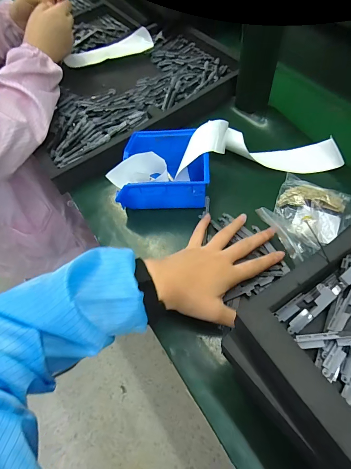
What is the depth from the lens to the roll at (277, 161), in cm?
44.9
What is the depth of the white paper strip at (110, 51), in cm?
63.0
